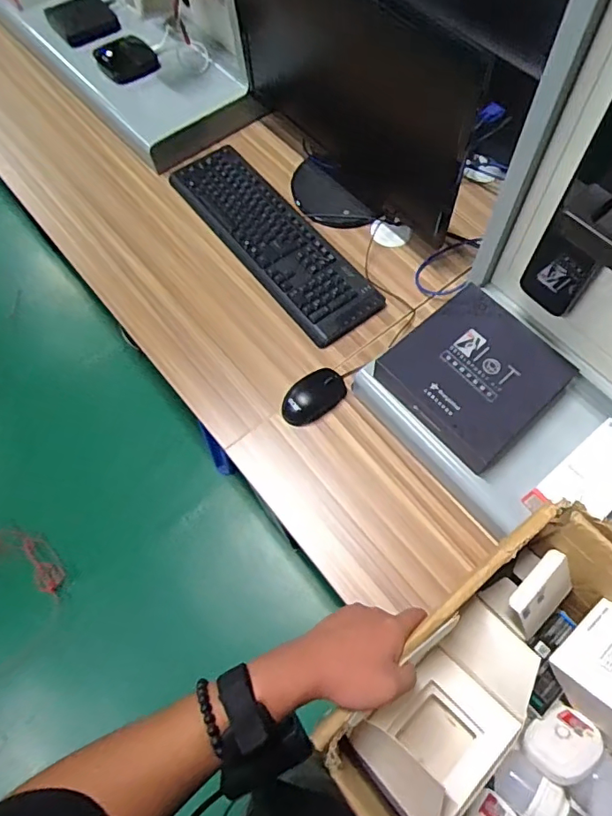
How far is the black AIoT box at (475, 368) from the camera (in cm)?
70.1
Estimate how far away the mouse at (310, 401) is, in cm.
77.4
